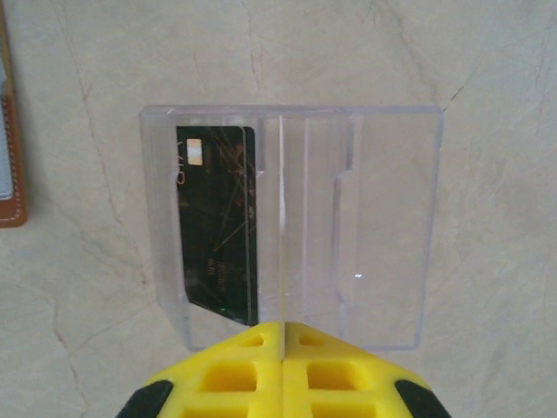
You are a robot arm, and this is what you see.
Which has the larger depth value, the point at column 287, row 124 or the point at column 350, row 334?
point at column 350, row 334

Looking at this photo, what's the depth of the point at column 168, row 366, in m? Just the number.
0.203

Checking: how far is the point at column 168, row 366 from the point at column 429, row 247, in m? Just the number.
0.171

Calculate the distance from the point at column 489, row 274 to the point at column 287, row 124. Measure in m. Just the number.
0.168

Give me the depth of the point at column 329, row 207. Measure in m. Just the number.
0.198

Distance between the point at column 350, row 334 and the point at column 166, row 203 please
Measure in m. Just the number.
0.137

